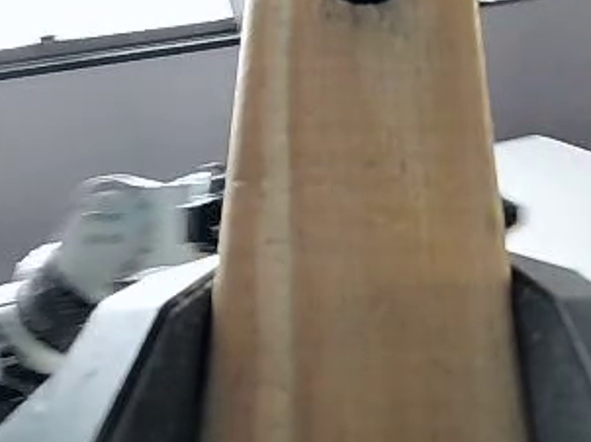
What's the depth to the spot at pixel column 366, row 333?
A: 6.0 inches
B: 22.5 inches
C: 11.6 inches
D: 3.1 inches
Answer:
D
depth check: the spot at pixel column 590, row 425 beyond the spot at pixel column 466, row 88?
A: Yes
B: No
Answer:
B
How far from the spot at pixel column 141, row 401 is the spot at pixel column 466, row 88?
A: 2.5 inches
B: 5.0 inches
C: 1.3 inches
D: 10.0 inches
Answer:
A
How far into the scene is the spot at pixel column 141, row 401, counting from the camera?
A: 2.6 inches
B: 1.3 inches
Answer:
A
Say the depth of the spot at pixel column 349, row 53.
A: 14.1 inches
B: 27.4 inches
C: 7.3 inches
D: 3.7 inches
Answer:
D
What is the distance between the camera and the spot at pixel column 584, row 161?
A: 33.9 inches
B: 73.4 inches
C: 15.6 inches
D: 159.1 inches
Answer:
A
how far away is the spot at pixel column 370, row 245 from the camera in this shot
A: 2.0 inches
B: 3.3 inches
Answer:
B
